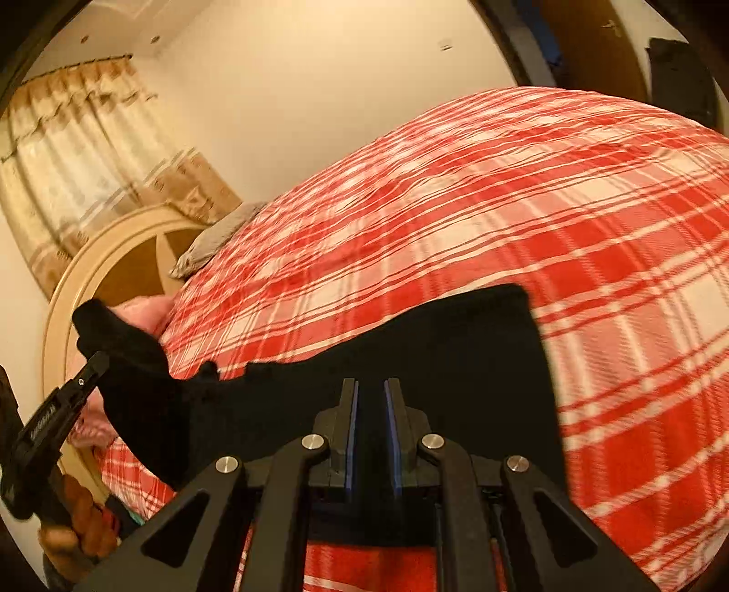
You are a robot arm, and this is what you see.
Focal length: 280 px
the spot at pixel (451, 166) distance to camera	39.9 cm.
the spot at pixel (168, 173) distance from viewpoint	127.7 cm.
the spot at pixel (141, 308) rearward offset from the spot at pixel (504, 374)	56.8 cm.
